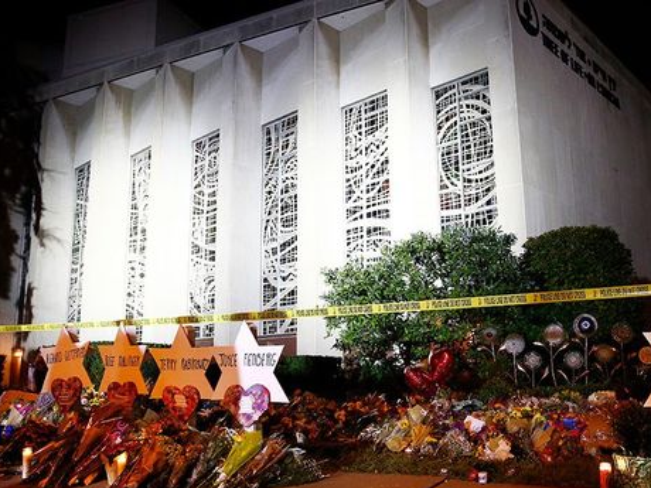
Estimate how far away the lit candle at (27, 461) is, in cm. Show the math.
Opposite edges: (28, 446), (24, 480)
True span ≈ 35.3 cm
Apparent span = sqrt((28 - 24)^2 + (480 - 446)^2) = 34 px
Focal length ≈ 560 px
Distance = focal length * true span / apparent span = 560 * 35.3 / 34 = 581.4 cm
